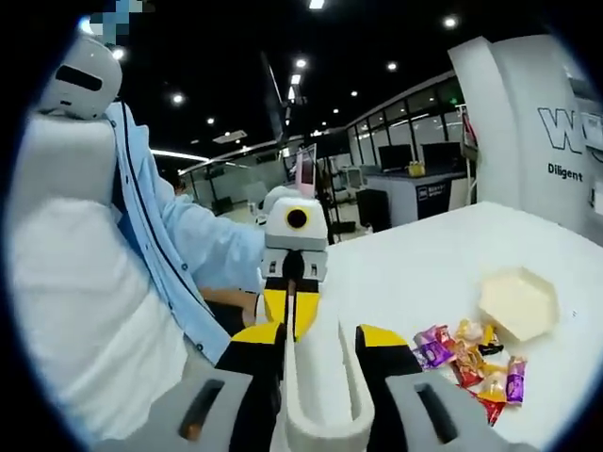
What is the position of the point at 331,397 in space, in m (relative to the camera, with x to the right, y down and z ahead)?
(0.025, 0.226, 0.208)

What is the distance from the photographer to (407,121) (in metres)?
3.538

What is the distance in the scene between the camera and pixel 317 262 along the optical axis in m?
0.229

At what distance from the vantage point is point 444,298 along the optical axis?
0.330m

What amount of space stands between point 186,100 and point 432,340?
13.108 feet

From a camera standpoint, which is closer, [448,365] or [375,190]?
[448,365]

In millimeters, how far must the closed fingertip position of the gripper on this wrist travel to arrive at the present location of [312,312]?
35

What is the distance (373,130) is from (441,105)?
2485 mm

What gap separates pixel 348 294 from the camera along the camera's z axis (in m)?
0.432

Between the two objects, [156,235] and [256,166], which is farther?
[256,166]

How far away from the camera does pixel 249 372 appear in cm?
6.2

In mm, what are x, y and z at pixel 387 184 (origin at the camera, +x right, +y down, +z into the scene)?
(977, -673, 2431)

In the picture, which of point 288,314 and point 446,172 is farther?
point 446,172

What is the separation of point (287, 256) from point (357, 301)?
0.760ft

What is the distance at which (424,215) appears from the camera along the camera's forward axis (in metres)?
2.054

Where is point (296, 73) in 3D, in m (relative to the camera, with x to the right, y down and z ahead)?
(-0.256, -2.435, 2.263)

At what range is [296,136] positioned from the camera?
531.9cm

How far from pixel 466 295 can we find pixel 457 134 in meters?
3.546

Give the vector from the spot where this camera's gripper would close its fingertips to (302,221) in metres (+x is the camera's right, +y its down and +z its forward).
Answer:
(-0.023, -0.071, 0.107)

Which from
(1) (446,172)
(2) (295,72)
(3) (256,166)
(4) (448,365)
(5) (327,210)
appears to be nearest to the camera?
(4) (448,365)

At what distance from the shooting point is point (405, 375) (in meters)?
0.056

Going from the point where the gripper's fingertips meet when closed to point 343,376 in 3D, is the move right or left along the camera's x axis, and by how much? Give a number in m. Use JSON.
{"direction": "right", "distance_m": 0.034}

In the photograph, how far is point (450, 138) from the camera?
8.570 ft

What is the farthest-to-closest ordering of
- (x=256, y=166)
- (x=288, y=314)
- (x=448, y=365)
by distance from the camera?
(x=256, y=166), (x=448, y=365), (x=288, y=314)

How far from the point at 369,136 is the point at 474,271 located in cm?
565.1

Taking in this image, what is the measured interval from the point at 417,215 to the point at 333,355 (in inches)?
84.67

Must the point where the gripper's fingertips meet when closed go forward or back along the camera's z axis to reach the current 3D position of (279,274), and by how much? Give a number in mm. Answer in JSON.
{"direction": "forward", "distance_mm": 78}
